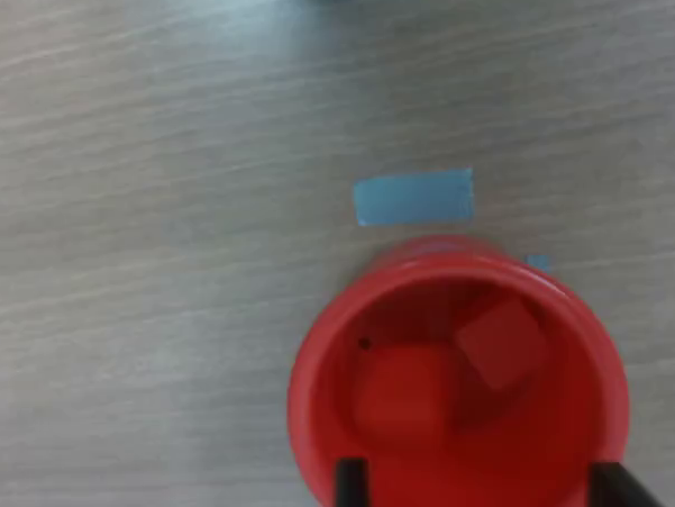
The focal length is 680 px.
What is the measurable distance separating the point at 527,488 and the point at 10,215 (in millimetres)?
216

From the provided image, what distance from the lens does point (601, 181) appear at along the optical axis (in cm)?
24.8

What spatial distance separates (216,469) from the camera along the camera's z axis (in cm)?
29.0

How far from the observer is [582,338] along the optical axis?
0.607 ft

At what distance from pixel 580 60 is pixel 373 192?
0.278 ft

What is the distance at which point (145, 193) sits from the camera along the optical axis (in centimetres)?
26.6

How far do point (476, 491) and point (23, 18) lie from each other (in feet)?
0.76

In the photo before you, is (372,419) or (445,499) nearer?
(445,499)

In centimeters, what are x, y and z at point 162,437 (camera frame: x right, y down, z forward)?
(-7.3, 7.7, 28.9)

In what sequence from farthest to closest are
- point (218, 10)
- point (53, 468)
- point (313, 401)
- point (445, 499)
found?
point (53, 468) > point (218, 10) > point (445, 499) > point (313, 401)

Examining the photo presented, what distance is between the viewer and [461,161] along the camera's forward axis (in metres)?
0.25

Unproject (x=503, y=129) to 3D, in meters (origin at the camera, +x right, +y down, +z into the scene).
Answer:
(0.060, -0.044, 0.248)

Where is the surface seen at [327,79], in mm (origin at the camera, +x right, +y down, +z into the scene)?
(-4, -63, 250)

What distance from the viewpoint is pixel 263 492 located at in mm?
290

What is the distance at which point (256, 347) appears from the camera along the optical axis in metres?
0.28

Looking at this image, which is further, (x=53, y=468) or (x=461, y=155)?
(x=53, y=468)

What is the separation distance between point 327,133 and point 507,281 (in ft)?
0.33

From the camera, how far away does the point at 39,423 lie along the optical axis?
0.29m

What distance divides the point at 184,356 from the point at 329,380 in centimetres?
7.6

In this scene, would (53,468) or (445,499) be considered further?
(53,468)

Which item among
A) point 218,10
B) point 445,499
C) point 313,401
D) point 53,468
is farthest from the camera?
point 53,468

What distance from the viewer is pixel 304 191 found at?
10.23 inches

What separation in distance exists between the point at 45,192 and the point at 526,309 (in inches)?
7.32
